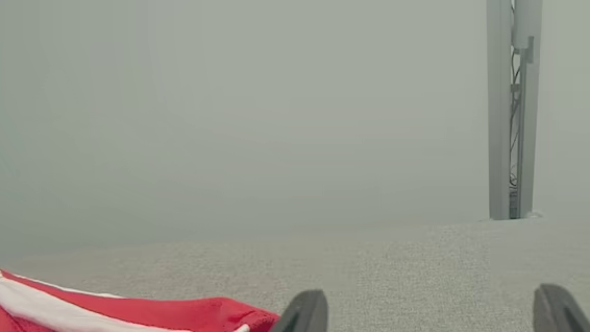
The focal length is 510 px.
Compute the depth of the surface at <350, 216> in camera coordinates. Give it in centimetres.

about 77 centimeters

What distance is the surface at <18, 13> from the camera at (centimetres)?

about 74 centimeters

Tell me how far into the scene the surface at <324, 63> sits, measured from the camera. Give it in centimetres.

about 70 centimeters

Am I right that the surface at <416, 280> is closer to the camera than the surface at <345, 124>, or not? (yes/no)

yes

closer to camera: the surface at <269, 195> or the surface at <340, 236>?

the surface at <340, 236>

